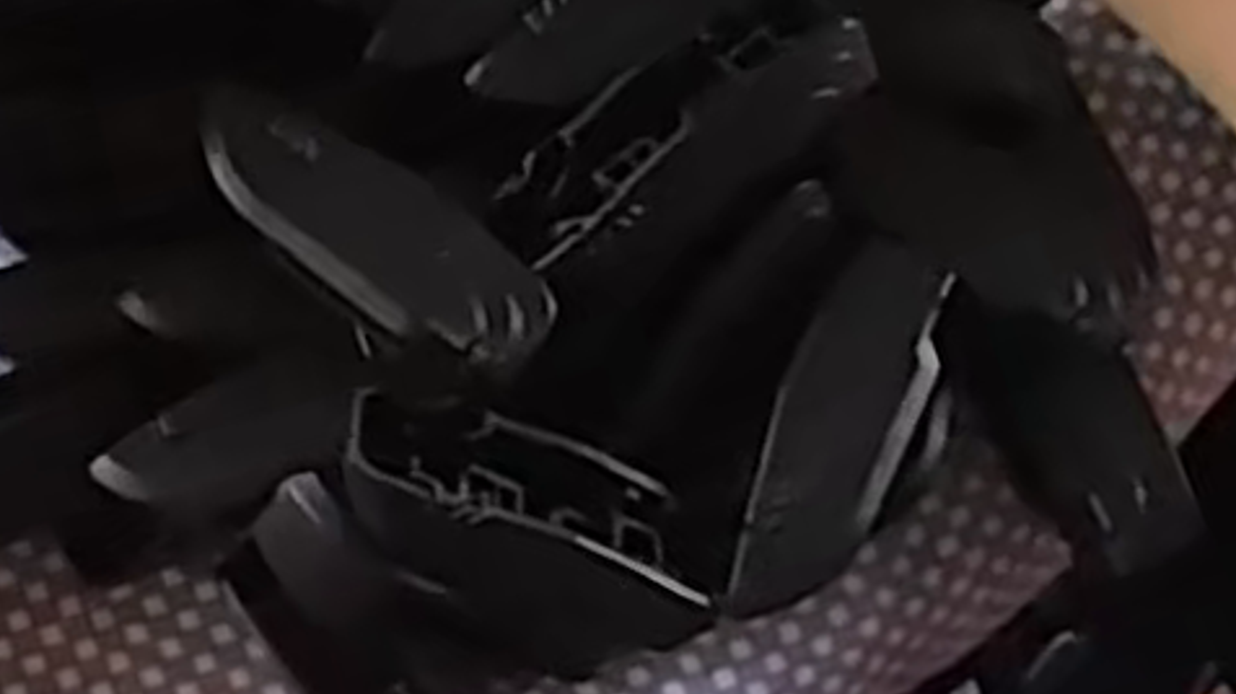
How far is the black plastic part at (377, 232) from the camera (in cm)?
23.4
